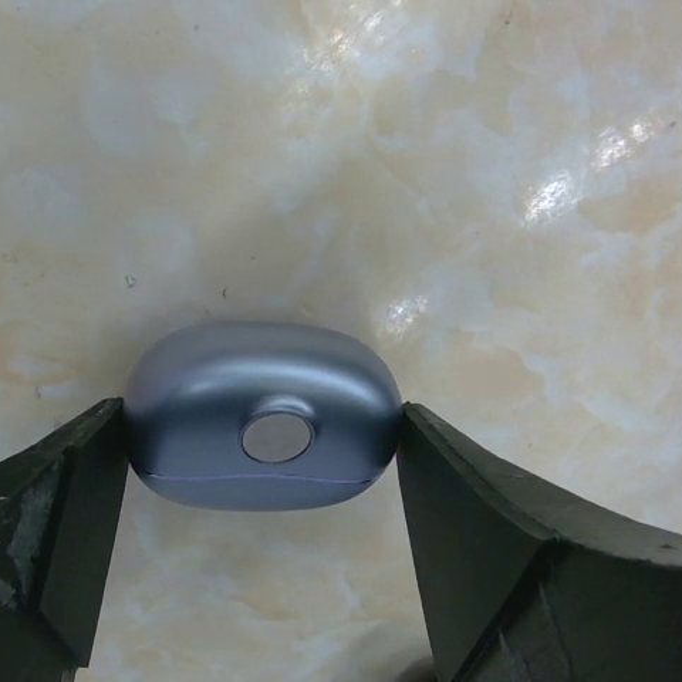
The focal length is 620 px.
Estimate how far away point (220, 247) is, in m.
0.147
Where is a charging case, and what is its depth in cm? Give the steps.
Pixel: (263, 408)
Opposite edges: (127, 416), (399, 416)
Span in the image = 399 − 127 = 272 px
Real span ≈ 6.0 cm
Distance = focal length × real span ÷ span in the image = 620 × 6.0 ÷ 272 = 13.7 cm
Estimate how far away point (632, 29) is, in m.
0.133
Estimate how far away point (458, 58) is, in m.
0.133
